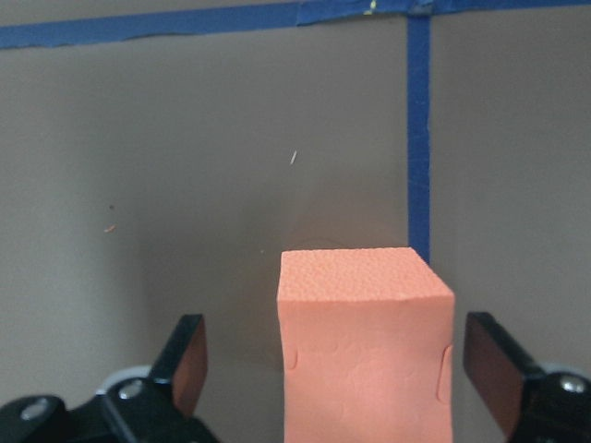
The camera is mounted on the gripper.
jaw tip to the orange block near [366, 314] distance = 2 centimeters
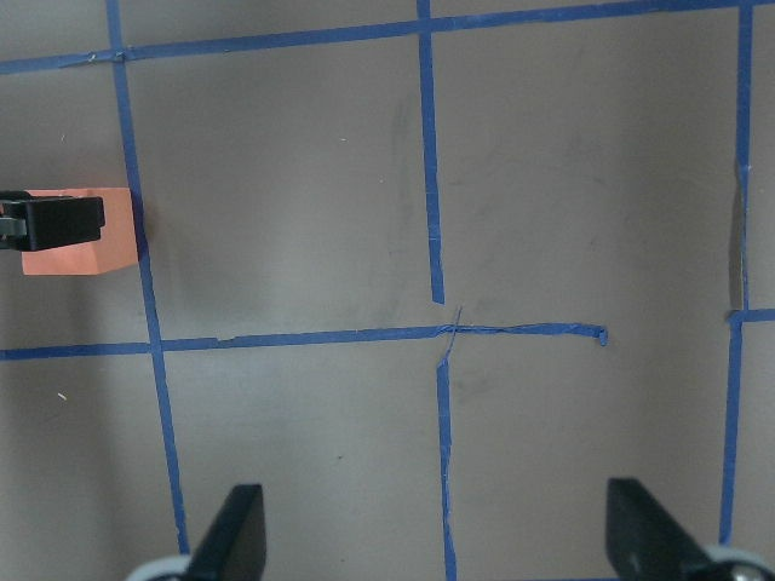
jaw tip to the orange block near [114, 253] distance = 36 centimeters
